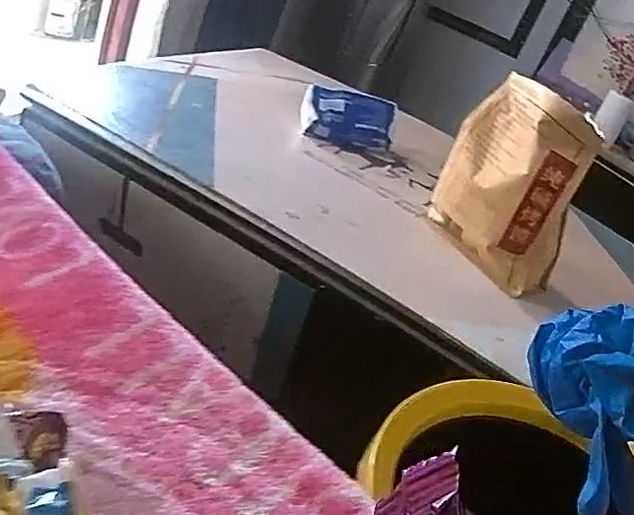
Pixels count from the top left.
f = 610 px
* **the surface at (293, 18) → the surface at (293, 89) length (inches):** 41
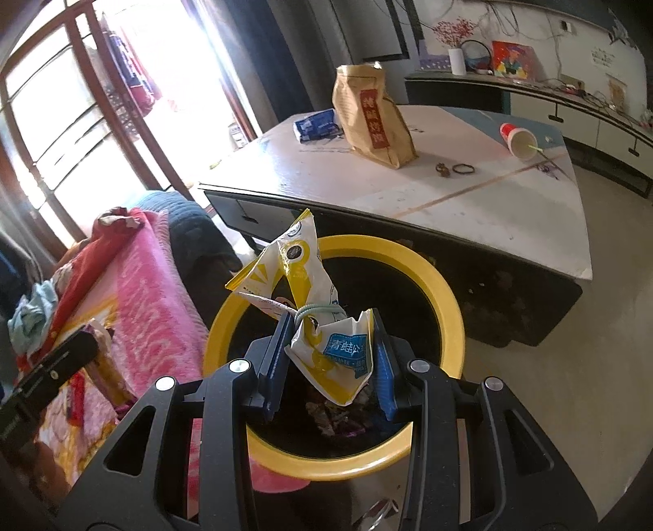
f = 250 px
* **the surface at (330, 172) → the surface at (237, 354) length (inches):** 20
